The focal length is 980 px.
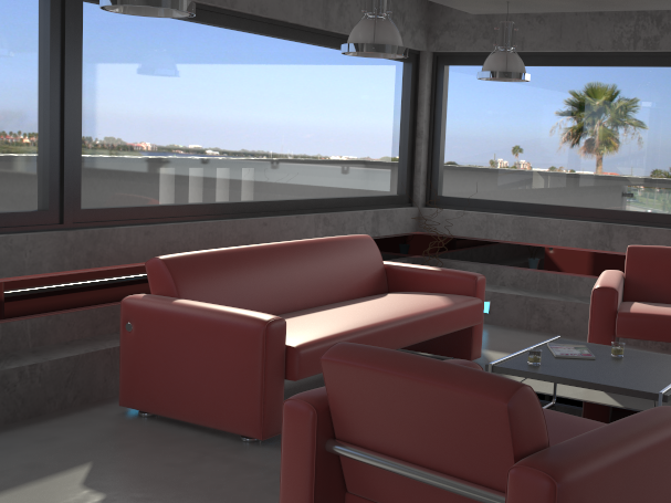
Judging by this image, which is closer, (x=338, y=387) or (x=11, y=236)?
(x=338, y=387)

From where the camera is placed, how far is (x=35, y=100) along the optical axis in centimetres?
587

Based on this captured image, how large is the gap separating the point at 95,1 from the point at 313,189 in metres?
2.70

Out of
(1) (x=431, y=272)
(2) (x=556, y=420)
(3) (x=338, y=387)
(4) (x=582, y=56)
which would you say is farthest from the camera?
(4) (x=582, y=56)

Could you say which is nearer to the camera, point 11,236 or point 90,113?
point 11,236

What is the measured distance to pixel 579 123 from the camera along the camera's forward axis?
28.6 feet

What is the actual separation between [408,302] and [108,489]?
272 cm

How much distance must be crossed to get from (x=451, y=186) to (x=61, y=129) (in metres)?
4.47

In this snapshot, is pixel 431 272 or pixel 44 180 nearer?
pixel 44 180

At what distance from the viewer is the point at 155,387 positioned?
5422 millimetres

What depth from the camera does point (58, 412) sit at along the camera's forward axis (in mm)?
5586

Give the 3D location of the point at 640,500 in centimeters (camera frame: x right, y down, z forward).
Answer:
(100, 82, 316)

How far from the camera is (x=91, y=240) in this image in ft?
20.1

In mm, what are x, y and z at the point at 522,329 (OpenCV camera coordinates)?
(1642, 690, 8519)

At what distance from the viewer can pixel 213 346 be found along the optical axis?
5161mm

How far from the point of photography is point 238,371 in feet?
16.7

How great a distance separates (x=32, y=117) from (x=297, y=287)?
191cm

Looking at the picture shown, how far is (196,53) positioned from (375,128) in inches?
96.2

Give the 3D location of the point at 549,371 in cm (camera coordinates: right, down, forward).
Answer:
(113, 64, 511)

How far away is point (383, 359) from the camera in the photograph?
326cm

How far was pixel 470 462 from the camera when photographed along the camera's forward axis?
3.09 meters

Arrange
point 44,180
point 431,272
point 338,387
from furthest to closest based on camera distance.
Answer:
point 431,272 > point 44,180 > point 338,387

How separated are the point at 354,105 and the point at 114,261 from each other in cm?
312
